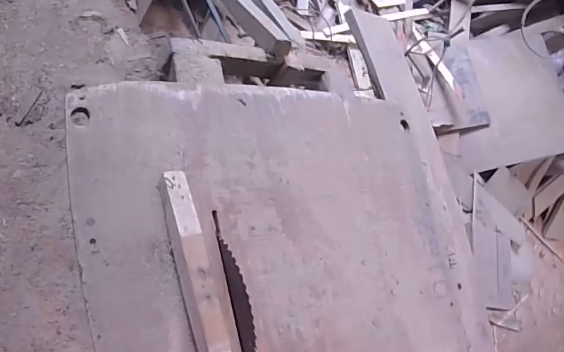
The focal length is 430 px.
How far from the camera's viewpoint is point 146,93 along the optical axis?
2.246 ft

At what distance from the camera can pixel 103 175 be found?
23.91 inches

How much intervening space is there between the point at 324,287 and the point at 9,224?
1.026 m

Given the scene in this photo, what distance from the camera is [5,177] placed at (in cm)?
116.3

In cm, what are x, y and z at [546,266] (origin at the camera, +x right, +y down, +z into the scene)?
(196.3, 58.6, 272.7)

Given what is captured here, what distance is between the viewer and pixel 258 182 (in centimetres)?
73.4

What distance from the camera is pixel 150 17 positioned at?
5.084 ft

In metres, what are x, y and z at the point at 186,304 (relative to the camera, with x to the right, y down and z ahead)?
(-0.136, 0.176, 0.579)

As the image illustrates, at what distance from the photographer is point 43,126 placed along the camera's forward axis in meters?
1.269

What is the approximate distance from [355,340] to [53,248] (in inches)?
39.44

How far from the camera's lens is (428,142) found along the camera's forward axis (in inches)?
47.69

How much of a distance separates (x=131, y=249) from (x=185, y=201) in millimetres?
104

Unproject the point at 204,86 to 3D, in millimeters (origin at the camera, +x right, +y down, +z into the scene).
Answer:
(-136, -161, 751)

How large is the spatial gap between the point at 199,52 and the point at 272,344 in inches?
23.94

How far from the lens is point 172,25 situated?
158.9 cm

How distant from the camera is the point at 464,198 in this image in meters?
2.096
